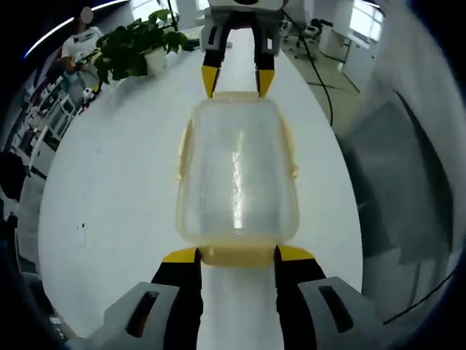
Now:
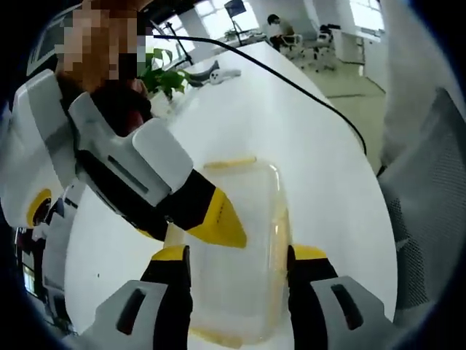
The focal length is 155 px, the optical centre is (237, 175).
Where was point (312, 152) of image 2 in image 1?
[291, 111]
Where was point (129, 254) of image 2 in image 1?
[125, 190]
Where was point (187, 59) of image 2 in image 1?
[173, 24]
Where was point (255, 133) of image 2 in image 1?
hidden
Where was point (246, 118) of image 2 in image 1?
[240, 81]
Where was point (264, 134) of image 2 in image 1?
hidden
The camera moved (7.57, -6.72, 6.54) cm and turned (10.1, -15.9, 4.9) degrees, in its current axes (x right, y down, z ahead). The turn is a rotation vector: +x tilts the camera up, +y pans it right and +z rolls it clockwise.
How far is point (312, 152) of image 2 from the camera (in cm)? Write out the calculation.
Same point in image 1: (291, 111)
Lens distortion: too large to triangulate
Depth ~ 22.6 cm
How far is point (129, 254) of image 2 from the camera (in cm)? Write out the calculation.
Same point in image 1: (125, 190)
Lens distortion: too large to triangulate
Depth ~ 22.7 cm
